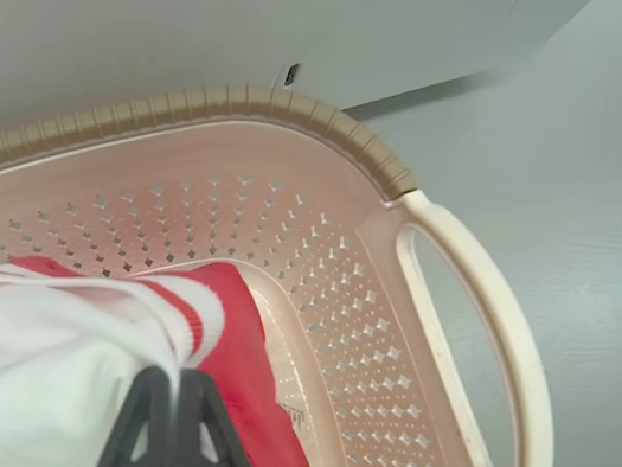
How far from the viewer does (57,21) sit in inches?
7.93

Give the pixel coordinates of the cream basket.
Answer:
(19,139)

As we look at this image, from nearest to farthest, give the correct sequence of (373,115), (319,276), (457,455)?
(457,455), (319,276), (373,115)

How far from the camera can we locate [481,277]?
0.17 m

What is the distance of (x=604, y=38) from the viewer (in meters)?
0.47

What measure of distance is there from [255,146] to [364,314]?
73 mm

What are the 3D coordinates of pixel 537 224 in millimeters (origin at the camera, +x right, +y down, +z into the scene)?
(143, -3, 414)

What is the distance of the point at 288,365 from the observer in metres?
0.27

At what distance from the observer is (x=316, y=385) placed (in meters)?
0.25

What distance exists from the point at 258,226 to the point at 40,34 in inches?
4.34

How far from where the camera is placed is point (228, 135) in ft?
0.72

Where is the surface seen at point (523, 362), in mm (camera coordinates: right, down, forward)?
(55, 35, 162)

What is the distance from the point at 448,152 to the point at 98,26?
0.845 ft

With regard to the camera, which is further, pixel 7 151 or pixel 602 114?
pixel 602 114

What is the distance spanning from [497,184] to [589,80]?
0.362ft

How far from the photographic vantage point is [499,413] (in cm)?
36.5

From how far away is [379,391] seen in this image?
21.8 centimetres

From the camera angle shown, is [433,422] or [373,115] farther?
[373,115]
